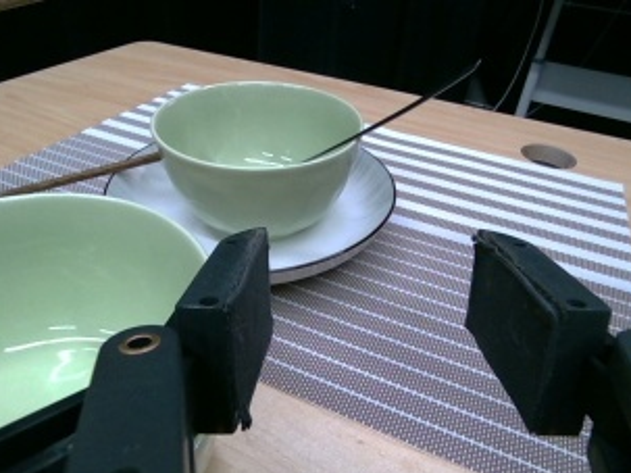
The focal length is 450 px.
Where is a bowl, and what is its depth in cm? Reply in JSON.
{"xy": [238, 132], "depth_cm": 31.4}
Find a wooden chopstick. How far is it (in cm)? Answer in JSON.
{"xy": [134, 161], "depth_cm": 28.8}
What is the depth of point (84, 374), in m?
0.172
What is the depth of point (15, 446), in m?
0.060
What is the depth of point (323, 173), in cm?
23.3
